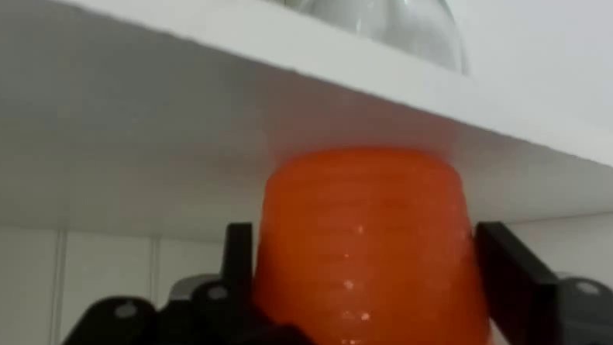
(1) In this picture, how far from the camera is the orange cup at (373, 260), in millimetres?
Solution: 137
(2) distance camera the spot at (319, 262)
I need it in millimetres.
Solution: 140
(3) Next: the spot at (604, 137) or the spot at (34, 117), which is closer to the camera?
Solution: spot at (34, 117)
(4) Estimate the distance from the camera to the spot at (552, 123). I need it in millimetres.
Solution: 163
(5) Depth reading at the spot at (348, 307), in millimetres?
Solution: 132
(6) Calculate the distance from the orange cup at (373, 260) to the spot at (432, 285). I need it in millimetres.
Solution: 15
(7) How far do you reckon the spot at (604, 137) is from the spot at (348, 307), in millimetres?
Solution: 105
